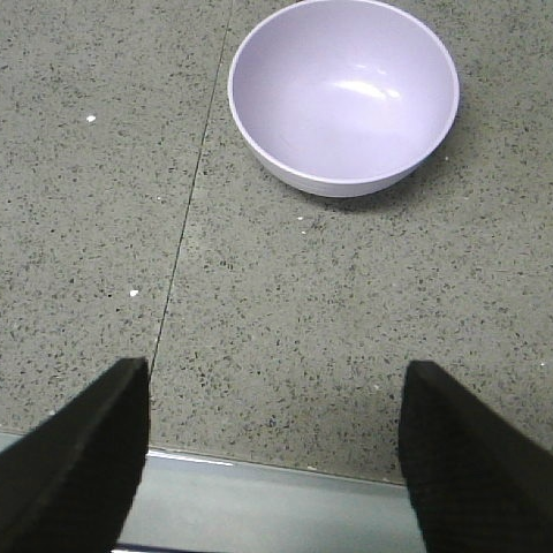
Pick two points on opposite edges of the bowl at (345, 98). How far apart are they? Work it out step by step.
Physical span ≈ 12.9 cm
Edges: (229, 98), (457, 98)
Apparent span = 457 − 229 = 228 px
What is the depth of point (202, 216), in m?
0.36
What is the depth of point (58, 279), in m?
0.35
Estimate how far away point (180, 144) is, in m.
0.38
